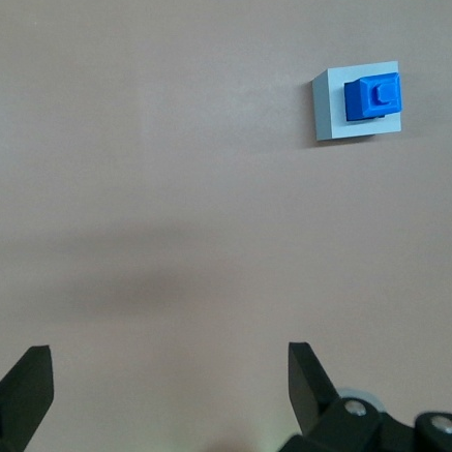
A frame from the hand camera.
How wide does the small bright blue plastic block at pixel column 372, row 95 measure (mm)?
~46 mm.
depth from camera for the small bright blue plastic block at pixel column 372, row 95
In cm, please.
~46.0 cm.
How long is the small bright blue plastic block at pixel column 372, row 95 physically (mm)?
~66 mm.
